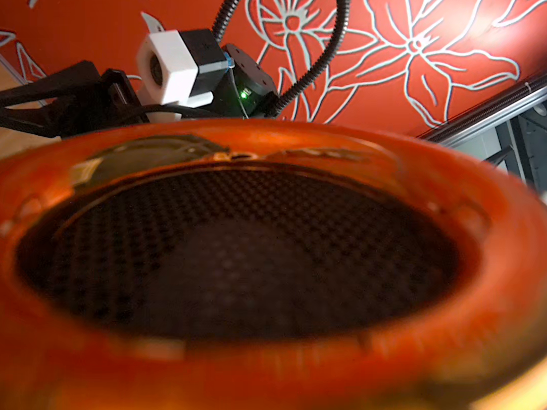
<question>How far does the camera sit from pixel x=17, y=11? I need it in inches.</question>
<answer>20.9 inches</answer>
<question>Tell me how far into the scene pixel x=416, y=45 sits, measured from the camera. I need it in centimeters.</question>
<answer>66.0 centimeters</answer>
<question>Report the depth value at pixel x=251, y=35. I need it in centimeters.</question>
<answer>60.8 centimeters</answer>
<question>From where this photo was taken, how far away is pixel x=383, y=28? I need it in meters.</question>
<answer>0.634 meters</answer>
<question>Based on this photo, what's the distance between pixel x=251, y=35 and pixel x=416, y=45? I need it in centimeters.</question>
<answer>32.1 centimeters</answer>
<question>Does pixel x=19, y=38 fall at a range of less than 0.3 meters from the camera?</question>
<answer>no</answer>
